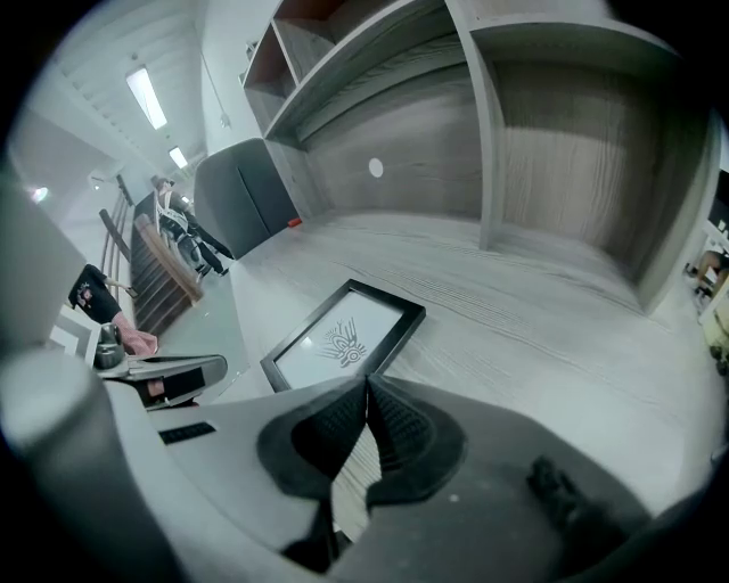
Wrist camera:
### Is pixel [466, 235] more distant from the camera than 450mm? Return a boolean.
false

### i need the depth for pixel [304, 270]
315mm

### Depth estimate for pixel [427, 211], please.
367mm

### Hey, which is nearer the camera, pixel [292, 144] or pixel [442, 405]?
pixel [442, 405]

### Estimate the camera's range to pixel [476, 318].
150mm

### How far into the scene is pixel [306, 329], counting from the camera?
186mm

